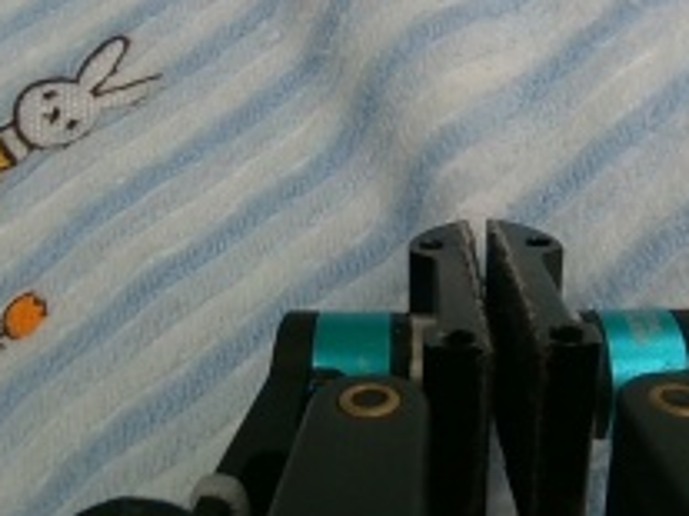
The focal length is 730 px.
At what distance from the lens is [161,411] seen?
134mm

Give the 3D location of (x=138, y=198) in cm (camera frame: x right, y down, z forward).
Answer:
(-4.3, -1.3, 15.8)

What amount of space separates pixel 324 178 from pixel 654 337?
0.087 meters

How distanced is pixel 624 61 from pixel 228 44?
0.090 metres

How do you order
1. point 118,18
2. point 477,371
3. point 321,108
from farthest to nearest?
point 118,18
point 321,108
point 477,371

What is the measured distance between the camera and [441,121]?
0.146 metres

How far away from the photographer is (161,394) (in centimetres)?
13.6

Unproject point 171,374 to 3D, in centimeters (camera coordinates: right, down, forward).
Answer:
(-3.2, 2.2, 13.7)

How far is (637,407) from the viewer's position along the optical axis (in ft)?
0.212

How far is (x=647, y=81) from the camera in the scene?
14.4cm

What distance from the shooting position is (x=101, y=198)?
0.159 m

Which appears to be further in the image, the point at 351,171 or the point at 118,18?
the point at 118,18

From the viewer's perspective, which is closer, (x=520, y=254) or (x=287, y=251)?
(x=520, y=254)

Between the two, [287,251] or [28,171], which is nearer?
[287,251]

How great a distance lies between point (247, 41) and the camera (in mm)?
171

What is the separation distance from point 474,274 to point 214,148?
3.42 inches

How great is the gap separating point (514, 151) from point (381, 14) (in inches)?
1.76

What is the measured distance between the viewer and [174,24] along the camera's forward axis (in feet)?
0.582

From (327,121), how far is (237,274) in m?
0.039

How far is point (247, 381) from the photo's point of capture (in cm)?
13.3

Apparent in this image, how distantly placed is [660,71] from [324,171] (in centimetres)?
7.2

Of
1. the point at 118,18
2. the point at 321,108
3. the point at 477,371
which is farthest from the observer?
the point at 118,18

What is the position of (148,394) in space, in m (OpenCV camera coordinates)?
(-0.036, 0.025, 0.136)
